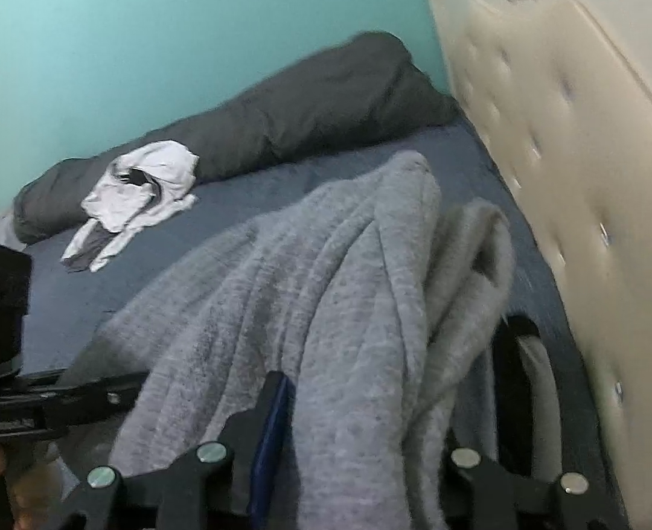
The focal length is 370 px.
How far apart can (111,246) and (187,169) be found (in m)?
0.334

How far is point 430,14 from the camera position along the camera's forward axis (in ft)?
3.175

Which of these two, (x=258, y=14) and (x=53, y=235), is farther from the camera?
(x=53, y=235)

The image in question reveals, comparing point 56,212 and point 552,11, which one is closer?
point 552,11

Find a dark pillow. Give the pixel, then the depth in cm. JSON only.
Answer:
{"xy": [316, 112], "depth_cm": 92.0}

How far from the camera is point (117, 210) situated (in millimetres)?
1105

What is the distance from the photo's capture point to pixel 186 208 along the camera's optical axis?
3.444 feet

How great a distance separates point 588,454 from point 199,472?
13.76 inches

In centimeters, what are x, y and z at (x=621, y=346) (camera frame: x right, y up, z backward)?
(26.7, -6.9, -25.0)

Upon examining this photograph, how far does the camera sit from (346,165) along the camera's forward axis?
910 millimetres

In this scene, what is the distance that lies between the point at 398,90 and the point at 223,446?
0.926 m

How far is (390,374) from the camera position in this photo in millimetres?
90

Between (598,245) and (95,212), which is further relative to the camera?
(95,212)

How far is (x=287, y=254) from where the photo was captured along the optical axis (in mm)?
142

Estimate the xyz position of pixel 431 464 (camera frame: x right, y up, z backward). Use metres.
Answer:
(0.024, -0.046, -0.074)

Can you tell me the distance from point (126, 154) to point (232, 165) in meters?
0.429

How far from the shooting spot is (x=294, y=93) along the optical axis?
952 millimetres

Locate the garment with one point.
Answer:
(340, 299)

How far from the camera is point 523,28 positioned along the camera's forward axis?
13.46 inches
